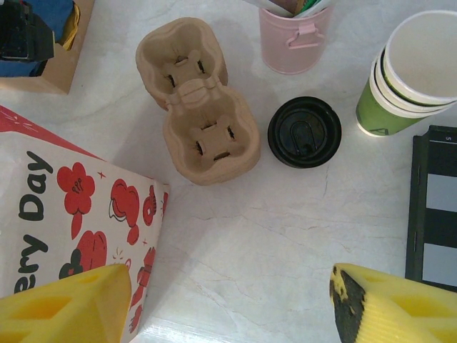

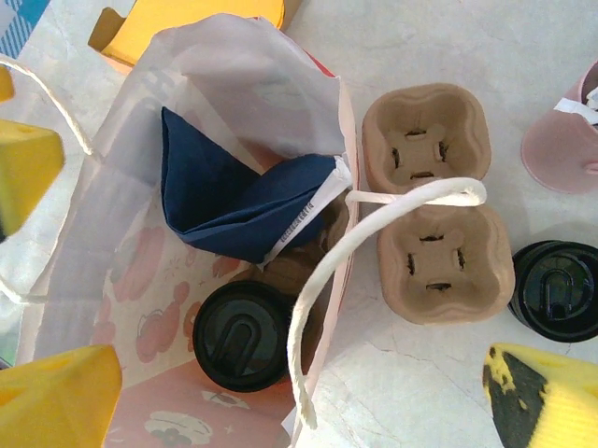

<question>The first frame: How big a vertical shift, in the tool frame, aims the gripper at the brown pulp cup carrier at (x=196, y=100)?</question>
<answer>up: 0.1 centimeters</answer>
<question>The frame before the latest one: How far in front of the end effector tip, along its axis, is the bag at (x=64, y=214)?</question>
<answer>9.1 centimeters</answer>
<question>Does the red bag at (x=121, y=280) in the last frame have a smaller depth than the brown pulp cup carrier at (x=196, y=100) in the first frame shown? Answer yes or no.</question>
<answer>yes</answer>
